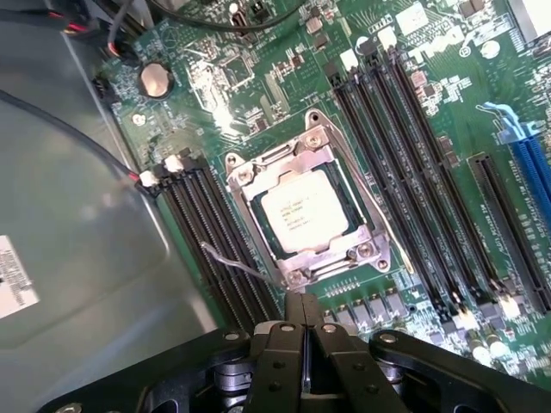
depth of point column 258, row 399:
7.1 centimetres
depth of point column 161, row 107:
21.7 centimetres
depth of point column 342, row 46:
18.5 centimetres
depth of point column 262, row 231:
20.8 centimetres
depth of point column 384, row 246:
19.5 centimetres
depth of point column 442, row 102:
17.8 centimetres
